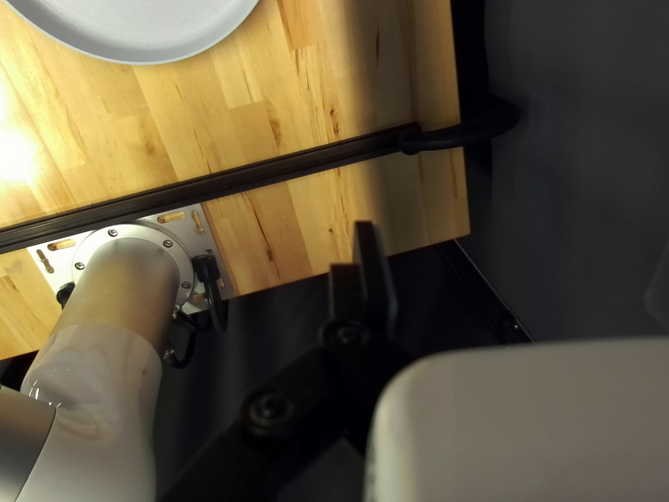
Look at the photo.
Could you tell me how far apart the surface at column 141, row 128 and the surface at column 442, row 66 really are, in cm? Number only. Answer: 29.7
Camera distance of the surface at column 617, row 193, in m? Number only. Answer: 0.440
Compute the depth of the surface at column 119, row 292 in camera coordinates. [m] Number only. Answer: 0.415
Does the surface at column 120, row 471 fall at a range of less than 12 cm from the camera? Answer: No.
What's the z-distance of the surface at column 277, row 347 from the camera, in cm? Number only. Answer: 78.3
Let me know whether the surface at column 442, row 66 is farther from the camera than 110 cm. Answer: No.
